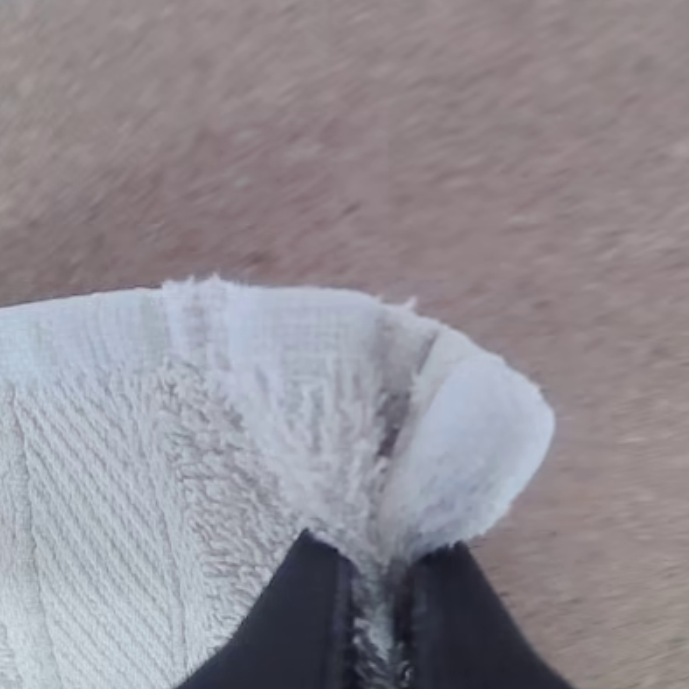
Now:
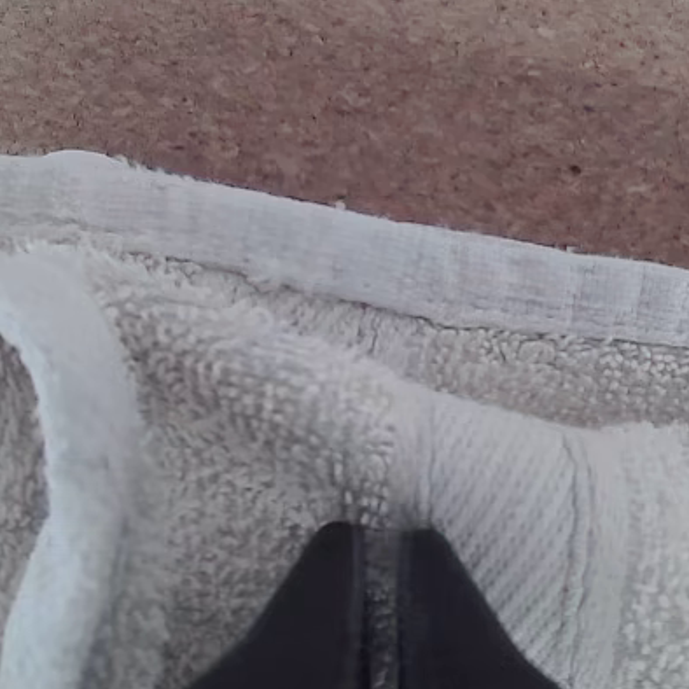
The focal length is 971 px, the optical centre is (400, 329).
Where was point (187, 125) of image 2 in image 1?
out of view
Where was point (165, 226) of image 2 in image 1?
out of view
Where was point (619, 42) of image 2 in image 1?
out of view
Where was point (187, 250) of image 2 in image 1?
out of view
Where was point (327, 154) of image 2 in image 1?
out of view
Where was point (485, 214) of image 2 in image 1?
out of view
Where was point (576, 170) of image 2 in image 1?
out of view
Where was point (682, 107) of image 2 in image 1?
out of view
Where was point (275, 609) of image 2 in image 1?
on the gripper
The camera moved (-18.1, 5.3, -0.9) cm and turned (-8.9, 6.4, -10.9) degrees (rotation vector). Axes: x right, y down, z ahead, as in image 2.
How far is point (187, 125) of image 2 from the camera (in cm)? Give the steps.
Match in image 1: out of view, so can't triangulate
Depth by eye ≈ 12.5 cm
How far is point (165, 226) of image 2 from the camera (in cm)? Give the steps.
Match in image 1: out of view, so can't triangulate
Depth by eye ≈ 11.3 cm
